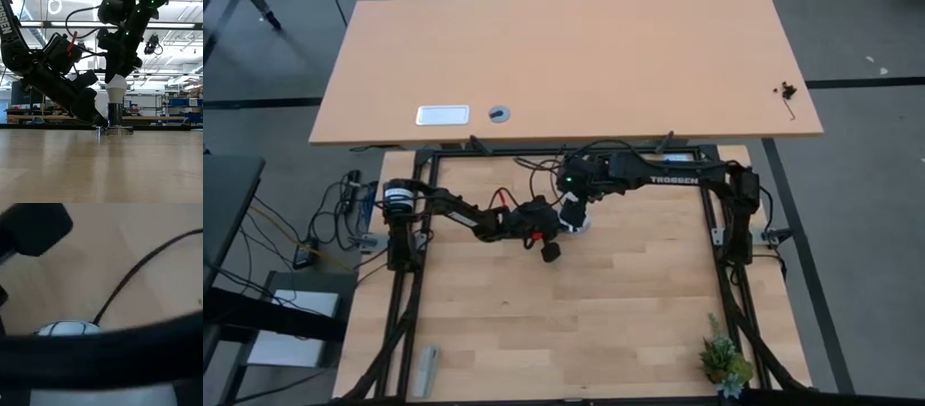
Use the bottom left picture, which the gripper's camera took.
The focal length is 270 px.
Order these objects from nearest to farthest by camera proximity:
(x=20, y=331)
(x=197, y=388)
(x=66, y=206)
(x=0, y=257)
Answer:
(x=197, y=388), (x=0, y=257), (x=20, y=331), (x=66, y=206)

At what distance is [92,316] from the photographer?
9.49 inches

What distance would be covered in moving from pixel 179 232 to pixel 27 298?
0.155 meters

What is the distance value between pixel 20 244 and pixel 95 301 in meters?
0.102

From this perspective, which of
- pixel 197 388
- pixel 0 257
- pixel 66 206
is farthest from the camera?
pixel 66 206

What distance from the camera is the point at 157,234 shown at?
0.263 m

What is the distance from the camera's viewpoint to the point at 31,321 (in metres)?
0.232

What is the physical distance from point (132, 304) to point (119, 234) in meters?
0.067

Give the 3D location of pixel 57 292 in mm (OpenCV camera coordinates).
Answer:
(-40, -10, 239)

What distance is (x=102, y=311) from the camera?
0.794 feet

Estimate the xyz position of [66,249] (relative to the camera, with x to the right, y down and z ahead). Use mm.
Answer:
(-32, -50, 247)

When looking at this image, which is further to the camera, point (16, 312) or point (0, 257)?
point (16, 312)

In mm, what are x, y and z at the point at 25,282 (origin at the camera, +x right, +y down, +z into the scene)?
(-68, -20, 236)

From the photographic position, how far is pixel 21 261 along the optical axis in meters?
0.239

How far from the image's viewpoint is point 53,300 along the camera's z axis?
0.238 m

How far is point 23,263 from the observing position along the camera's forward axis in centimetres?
23.9

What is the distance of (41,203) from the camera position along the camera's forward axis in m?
0.160

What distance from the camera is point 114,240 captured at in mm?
256

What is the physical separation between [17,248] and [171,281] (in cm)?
15.2

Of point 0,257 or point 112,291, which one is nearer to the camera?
point 0,257

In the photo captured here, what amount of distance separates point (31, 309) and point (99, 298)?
62 mm

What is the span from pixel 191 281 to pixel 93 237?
10.0 centimetres

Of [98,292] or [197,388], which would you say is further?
[98,292]
